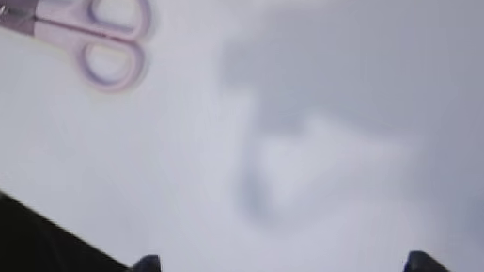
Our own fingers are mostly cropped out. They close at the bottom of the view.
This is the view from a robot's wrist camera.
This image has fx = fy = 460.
distance camera to the pink scissors at (85, 22) (m):
0.231
in-plane offset from the tool axis to the pink scissors at (85, 22) (m):
left 0.094, up 0.044
